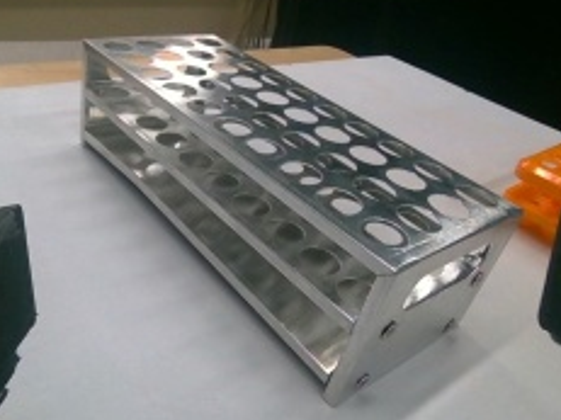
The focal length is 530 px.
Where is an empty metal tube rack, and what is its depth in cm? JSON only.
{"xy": [299, 185], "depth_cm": 21.4}
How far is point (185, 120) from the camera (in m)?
0.256
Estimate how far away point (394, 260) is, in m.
0.184
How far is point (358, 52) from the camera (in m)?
1.534
